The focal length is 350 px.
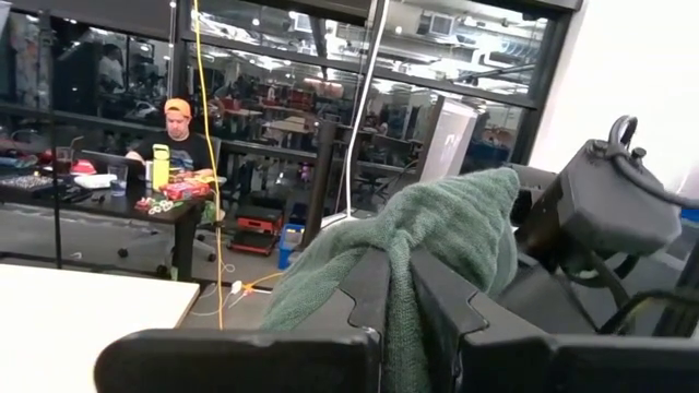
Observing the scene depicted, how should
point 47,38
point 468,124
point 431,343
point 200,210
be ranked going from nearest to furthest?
1. point 431,343
2. point 468,124
3. point 200,210
4. point 47,38

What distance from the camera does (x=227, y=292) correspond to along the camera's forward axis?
242.4 centimetres

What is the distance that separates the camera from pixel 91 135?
3.252m

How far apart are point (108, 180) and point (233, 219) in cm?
139.9

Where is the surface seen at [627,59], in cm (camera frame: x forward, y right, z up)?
(271.2, 213.2, 109.1)

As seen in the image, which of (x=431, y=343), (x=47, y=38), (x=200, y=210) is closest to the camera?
(x=431, y=343)

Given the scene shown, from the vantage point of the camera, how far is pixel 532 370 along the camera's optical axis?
0.037 m

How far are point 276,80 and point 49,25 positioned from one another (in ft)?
6.560

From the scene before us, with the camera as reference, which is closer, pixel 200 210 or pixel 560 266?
pixel 560 266

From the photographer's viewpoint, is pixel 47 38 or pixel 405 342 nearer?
pixel 405 342

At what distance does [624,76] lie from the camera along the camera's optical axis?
2.736 m

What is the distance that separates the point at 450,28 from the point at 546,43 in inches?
35.80

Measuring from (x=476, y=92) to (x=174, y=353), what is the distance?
3.811 meters

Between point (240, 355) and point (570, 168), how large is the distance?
24.7 centimetres

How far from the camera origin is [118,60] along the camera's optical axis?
3226 millimetres

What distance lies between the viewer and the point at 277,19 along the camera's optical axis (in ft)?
10.658

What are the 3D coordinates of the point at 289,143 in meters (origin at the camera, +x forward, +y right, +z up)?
(3.502, -0.619, 0.559)

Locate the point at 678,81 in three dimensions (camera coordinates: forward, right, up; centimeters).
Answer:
(244.3, 227.5, 82.9)

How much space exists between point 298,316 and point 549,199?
21.2 centimetres

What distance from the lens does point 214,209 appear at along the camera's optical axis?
221.2 cm

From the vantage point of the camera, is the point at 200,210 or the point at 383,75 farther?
the point at 383,75

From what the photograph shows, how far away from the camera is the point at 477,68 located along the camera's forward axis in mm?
3448

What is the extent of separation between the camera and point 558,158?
3164 mm
